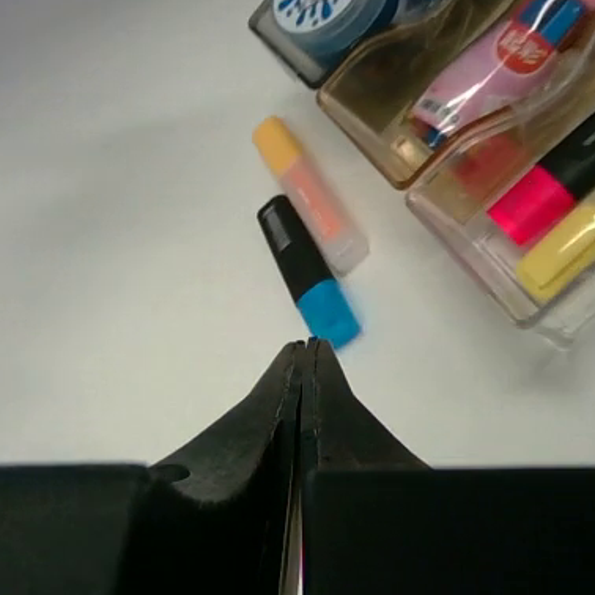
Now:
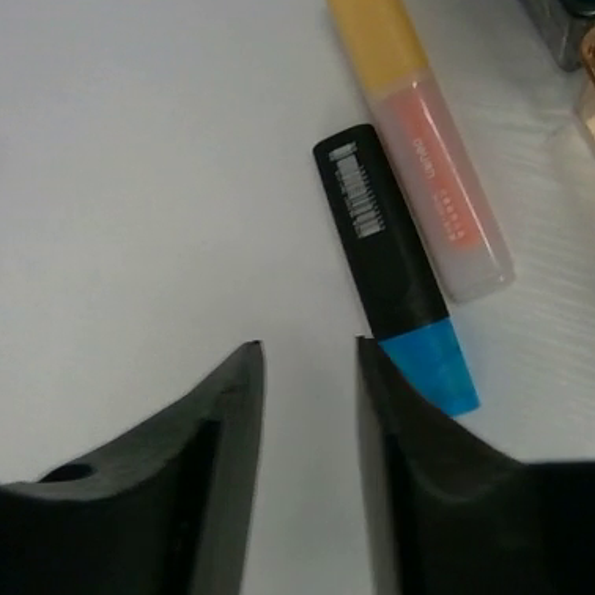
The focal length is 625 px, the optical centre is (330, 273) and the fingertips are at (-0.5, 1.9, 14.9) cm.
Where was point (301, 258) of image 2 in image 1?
[259, 279]
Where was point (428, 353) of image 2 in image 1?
[320, 299]
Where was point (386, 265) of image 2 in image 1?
[293, 259]
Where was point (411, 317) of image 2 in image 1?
[309, 282]
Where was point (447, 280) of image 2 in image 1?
[329, 259]
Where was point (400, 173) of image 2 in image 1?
[299, 212]
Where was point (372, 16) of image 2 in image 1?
[271, 138]
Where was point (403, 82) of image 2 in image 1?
[290, 163]
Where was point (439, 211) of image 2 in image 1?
[316, 220]
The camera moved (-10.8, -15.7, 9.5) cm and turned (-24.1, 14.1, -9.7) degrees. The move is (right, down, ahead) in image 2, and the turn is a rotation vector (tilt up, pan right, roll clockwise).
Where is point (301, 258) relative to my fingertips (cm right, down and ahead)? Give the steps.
Match in image 1: (259, 279)
Lens distortion: small
With the camera's turn undone = (259, 279) rotated by (24.1, -14.1, 9.7) degrees = (103, -38)
Disparity in y = -38 − 258 = -296 px
Pixels from centre = -38 − 273 = -311 px
Depth = (focal length × move down − pixels from centre × move ahead) / disparity = (625 × (-15.7) − (-311) × 9.5) / (-296) = (-9812.5 − (-2954.5)) / (-296) = -6858 / (-296) = 23.2 cm
Right of the camera = (x − centre x) × depth / focal length = (301 − 330) × 23.2 / 625 = -1.1 cm
Down from the camera = (y − centre y) × depth / focal length = (258 − 273) × 23.2 / 625 = -0.6 cm
From the fingertips = (right, down, depth) − fingertips = (-1.1, -0.6, 23.2) − (-0.5, 1.9, 14.9) = (-0.6, -2.5, 8.3) cm
Between the fingers? no
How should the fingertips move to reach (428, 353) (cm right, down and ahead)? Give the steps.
Match in image 1: (320, 299)
Lens distortion: small
With the camera's turn undone = (320, 299) rotated by (24.1, -14.1, 9.7) degrees = (173, 3)
Disparity in y = 3 − 353 = -350 px
Pixels from centre = 3 − 273 = -270 px
Depth = (focal length × move down − pixels from centre × move ahead) / disparity = (625 × (-15.7) − (-270) × 9.5) / (-350) = (-9812.5 − (-2565)) / (-350) = -7247.5 / (-350) = 20.7 cm
Right of the camera = (x − centre x) × depth / focal length = (428 − 330) × 20.7 / 625 = 3.2 cm
Down from the camera = (y − centre y) × depth / focal length = (353 − 273) × 20.7 / 625 = 2.6 cm
From the fingertips = (right, down, depth) − fingertips = (3.2, 2.6, 20.7) − (-0.5, 1.9, 14.9) = (3.7, 0.7, 5.8) cm
Between the fingers? no
